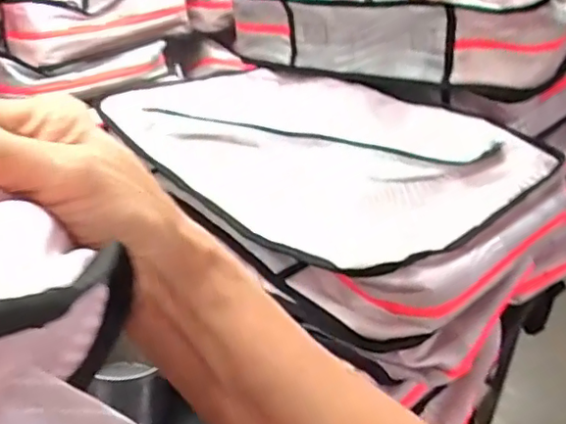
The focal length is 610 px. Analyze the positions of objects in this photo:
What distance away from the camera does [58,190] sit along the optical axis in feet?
0.749

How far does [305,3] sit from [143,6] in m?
0.394

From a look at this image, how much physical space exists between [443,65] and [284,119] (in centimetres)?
22.6

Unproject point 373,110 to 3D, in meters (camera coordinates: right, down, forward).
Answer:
(0.124, -0.141, 0.845)

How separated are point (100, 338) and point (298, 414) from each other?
0.299ft

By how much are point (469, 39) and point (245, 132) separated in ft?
1.021

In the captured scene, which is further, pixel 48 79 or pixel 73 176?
pixel 48 79

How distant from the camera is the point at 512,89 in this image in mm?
791

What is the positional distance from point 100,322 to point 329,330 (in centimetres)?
32.7

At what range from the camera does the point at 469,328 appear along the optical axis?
1.884 ft

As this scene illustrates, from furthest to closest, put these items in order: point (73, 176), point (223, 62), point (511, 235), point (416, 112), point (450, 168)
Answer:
point (223, 62) > point (416, 112) > point (450, 168) > point (511, 235) > point (73, 176)

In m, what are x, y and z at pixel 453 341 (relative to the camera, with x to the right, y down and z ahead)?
(0.157, 0.119, 0.571)

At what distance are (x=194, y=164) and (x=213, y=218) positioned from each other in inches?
5.71

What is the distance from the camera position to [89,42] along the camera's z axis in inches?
42.55

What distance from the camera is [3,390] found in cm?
15.1

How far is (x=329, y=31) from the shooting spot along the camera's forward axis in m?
0.882

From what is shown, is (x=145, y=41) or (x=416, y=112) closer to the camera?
(x=416, y=112)

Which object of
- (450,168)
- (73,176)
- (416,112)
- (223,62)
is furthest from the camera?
(223,62)

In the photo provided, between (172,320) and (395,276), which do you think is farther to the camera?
(395,276)

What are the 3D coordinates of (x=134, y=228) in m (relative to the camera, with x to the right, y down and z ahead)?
(-0.059, 0.007, 0.243)

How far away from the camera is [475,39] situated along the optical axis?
784mm

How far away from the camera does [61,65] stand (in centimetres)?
105.5

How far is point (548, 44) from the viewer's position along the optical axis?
0.770 meters
